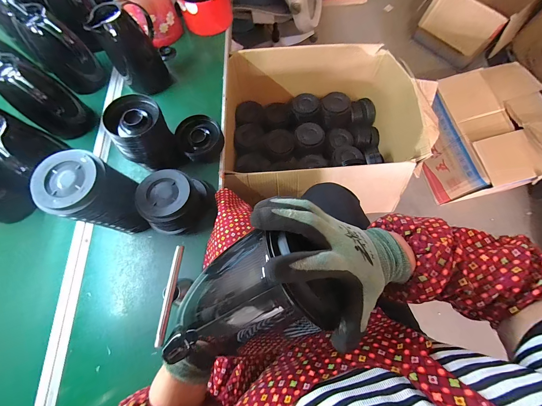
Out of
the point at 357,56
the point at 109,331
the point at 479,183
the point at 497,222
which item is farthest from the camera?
the point at 497,222

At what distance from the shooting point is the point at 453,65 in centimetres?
165.8

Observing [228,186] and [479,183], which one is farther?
[479,183]

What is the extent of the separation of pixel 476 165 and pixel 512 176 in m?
0.23

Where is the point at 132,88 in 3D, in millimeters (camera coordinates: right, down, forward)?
(-434, -358, 720)

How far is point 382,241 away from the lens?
0.875ft

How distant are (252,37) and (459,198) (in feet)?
5.42

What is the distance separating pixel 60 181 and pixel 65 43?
46.5 cm

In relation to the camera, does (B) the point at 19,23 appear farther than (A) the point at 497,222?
No

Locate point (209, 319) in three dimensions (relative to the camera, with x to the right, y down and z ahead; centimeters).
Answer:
(-8.0, 15.3, 30.1)

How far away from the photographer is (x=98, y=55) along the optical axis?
2.380 feet

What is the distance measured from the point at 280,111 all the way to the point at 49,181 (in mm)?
829

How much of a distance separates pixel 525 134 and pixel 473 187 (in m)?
0.31

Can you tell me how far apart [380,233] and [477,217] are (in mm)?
1463

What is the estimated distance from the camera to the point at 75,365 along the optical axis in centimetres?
50.2

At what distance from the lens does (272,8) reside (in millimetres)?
1200

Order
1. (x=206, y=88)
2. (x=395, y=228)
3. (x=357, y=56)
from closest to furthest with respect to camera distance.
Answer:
(x=395, y=228) < (x=206, y=88) < (x=357, y=56)

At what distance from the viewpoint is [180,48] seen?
928mm

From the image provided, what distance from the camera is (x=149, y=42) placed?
653 millimetres

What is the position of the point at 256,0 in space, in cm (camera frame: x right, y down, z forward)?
(-7.3, -103.5, 117.5)

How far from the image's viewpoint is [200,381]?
0.985 feet

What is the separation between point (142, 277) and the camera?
1.842 ft
